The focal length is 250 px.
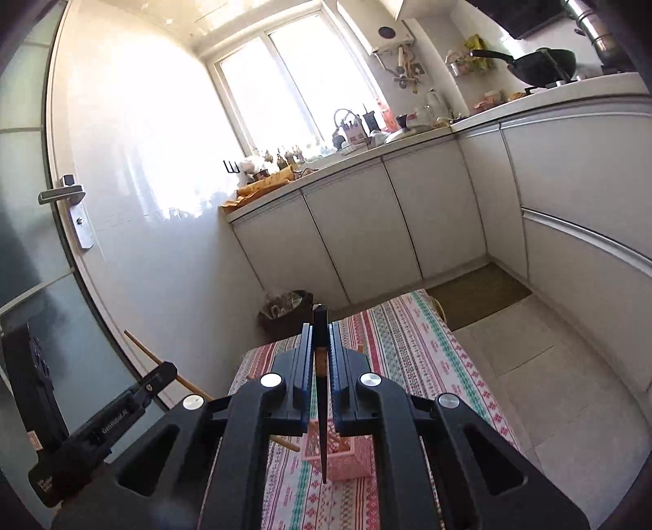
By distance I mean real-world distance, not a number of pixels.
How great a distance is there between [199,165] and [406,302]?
3.651ft

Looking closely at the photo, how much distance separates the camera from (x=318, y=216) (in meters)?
1.150

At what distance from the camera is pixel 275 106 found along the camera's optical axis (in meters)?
1.563

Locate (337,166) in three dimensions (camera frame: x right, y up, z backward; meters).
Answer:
(0.070, 0.460, -1.054)

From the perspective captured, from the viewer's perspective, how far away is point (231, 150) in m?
1.487

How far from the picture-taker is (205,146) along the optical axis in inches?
46.33

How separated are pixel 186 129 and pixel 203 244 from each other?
667 millimetres

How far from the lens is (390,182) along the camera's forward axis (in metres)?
1.061

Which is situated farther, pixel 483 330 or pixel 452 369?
pixel 483 330

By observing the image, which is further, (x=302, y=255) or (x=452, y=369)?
(x=302, y=255)

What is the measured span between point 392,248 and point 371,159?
428 millimetres

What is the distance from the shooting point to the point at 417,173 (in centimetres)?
103.2

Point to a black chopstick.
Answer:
(321, 432)

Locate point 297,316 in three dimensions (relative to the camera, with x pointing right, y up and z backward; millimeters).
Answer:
(-103, -200, -1060)

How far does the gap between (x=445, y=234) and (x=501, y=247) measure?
0.297 m

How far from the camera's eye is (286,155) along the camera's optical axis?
160.0cm

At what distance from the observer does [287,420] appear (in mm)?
65

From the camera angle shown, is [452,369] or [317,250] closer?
[452,369]
